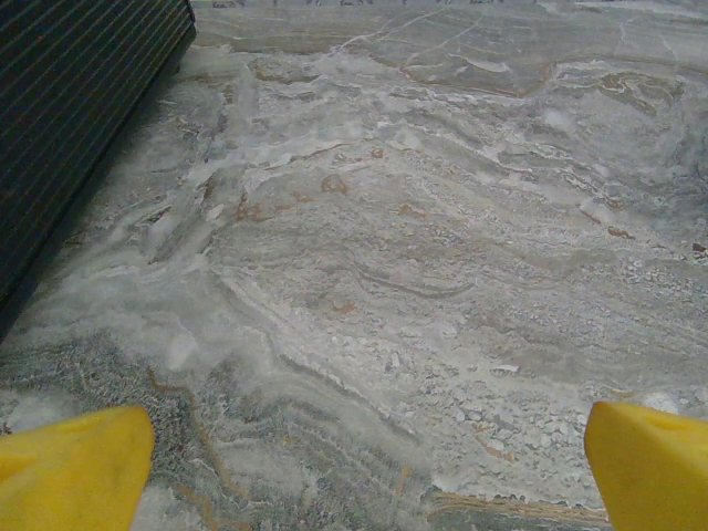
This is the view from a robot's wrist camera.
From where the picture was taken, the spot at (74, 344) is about 17.2 cm away.
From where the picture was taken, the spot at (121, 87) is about 22.3 cm away.
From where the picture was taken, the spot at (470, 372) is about 16.1 cm away.
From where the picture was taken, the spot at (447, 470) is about 14.1 cm away.
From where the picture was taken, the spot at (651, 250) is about 19.4 cm away.
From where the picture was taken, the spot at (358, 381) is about 16.0 cm away.
